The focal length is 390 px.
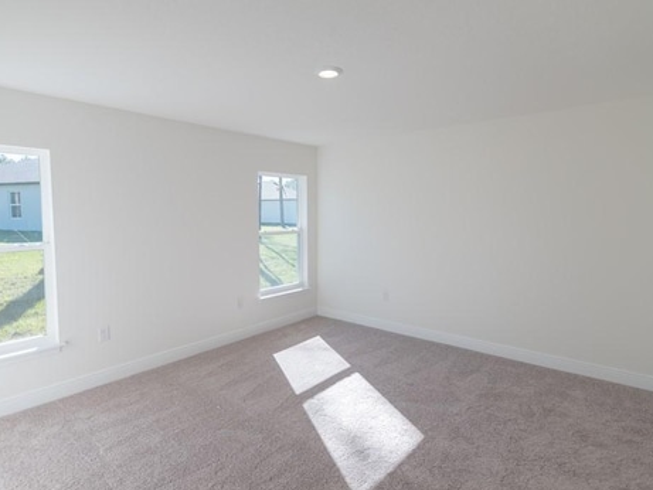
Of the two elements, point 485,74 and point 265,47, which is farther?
point 485,74

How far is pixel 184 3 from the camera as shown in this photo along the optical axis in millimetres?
1603

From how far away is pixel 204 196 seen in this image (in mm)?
4011

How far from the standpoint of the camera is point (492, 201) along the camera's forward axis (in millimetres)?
3997

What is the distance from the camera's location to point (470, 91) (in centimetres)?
293

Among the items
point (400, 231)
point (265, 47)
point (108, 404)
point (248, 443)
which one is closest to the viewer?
point (265, 47)

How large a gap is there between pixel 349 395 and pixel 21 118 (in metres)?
3.20

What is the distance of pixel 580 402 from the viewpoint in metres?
3.09

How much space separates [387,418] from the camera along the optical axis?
2828 mm

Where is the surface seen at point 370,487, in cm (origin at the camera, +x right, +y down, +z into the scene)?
(23, 128, 213)

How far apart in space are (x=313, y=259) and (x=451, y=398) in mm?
2746

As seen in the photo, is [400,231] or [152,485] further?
[400,231]

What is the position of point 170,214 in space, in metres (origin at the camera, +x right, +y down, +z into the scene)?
(-1.50, -0.30, 3.72)

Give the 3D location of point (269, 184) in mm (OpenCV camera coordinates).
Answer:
(-715, -756, 4874)

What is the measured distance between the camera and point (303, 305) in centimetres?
533

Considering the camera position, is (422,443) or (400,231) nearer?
(422,443)

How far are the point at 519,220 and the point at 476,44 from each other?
7.29ft

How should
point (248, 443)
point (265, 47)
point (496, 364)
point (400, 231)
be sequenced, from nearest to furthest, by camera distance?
point (265, 47)
point (248, 443)
point (496, 364)
point (400, 231)

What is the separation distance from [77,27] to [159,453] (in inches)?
93.5

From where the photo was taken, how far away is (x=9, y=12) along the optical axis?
1.63 meters

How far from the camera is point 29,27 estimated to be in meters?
1.78

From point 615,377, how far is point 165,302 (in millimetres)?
4035

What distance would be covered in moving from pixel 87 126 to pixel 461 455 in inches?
141
